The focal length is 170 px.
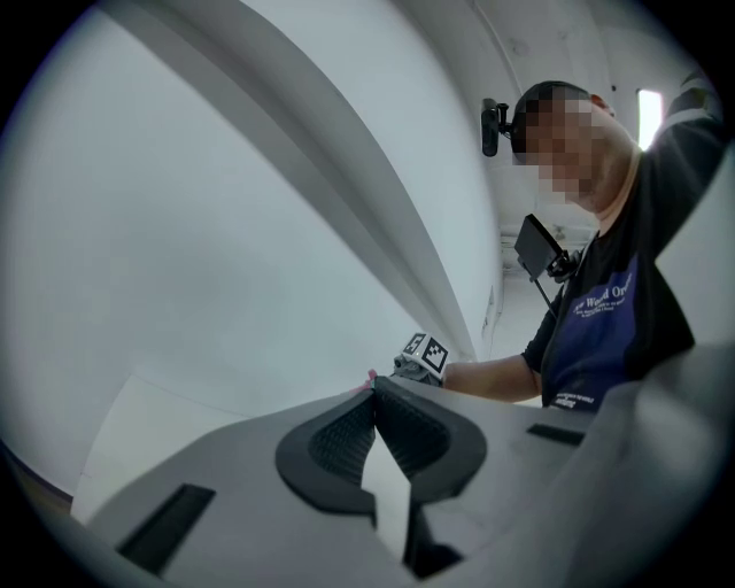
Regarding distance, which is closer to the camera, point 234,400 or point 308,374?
point 234,400

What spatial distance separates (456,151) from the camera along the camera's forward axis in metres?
0.694

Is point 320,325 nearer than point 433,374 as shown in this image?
No

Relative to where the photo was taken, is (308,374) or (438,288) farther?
(438,288)

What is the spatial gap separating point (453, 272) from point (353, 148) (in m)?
0.599

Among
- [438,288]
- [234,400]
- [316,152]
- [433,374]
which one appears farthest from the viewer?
[438,288]

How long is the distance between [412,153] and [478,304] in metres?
1.140

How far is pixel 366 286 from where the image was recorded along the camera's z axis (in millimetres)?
596

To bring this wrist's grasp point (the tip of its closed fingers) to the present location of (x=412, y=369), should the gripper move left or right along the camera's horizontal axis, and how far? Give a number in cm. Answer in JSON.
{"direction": "right", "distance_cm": 7.1}

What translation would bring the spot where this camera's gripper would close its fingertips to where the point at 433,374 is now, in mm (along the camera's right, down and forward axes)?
(104, 92, 171)

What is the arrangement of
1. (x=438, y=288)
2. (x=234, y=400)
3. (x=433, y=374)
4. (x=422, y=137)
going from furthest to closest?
(x=438, y=288) → (x=422, y=137) → (x=234, y=400) → (x=433, y=374)

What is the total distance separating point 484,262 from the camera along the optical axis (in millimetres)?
1207

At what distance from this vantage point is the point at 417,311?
86.4cm

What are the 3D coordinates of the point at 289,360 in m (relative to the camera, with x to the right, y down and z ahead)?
(-0.217, 0.182, 0.428)

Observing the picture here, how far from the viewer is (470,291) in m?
0.963

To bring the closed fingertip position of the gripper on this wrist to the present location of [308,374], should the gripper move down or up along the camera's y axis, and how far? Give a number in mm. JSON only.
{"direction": "down", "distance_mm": 189}

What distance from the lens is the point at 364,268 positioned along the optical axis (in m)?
0.581

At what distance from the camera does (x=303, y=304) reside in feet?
1.458

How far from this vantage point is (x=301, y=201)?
405mm

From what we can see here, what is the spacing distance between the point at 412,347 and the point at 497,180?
2.190 meters

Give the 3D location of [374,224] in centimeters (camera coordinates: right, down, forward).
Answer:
(1.7, -24.4, 59.0)

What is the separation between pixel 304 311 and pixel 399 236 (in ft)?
1.359

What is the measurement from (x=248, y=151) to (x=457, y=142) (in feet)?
3.264

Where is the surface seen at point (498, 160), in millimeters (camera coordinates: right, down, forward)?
(1265, -1308, 1216)

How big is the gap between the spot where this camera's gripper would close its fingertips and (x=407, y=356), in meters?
0.221

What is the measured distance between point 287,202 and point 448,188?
2.024 ft

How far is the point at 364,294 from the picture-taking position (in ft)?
1.944
